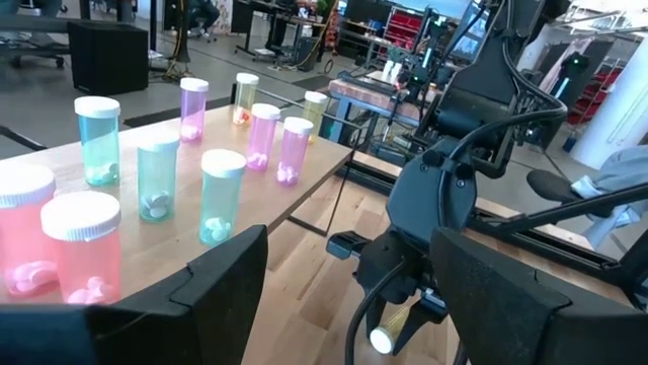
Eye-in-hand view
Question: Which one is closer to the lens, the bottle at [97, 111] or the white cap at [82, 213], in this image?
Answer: The white cap.

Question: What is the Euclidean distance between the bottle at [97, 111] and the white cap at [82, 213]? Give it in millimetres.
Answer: 125 millimetres.

